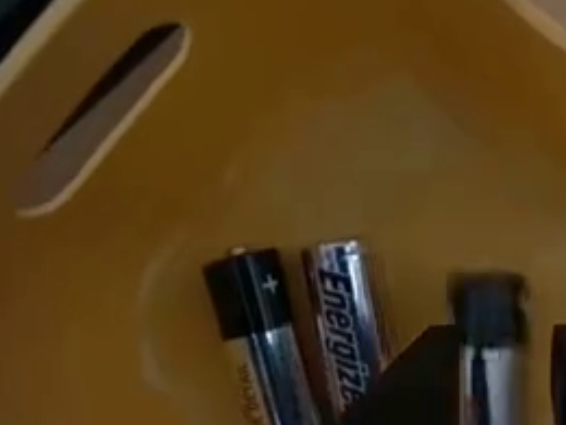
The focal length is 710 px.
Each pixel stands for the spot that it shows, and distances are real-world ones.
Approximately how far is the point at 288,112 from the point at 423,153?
1.01 inches

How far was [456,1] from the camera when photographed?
10.1 cm

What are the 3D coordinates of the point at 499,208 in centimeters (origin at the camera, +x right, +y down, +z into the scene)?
(4.0, -0.1, 12.6)

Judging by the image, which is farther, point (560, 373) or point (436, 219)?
point (436, 219)

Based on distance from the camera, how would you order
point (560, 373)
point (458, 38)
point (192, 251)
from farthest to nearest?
point (192, 251) → point (458, 38) → point (560, 373)

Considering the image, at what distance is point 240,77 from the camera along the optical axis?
115 mm

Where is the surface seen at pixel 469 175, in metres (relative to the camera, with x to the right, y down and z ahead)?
(0.034, -0.007, 0.128)

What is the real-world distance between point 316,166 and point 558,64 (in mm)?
52

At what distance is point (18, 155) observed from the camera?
94 millimetres

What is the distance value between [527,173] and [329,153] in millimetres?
37

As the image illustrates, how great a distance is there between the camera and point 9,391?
11.3 centimetres

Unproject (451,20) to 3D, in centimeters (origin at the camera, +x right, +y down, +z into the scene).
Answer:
(2.6, -3.0, 10.7)

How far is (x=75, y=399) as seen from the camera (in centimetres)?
12.3

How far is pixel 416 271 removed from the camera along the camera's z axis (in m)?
0.130

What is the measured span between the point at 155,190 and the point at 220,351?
0.108 ft

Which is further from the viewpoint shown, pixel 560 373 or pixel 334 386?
pixel 334 386

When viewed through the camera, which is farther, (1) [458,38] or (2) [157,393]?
(2) [157,393]

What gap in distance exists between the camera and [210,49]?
0.343 ft

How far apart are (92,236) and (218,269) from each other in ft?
0.072

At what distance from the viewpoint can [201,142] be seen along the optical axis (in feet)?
0.402

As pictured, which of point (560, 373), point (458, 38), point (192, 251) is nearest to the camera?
point (560, 373)

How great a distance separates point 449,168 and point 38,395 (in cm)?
7.7

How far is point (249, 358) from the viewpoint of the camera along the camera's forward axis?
0.127 metres
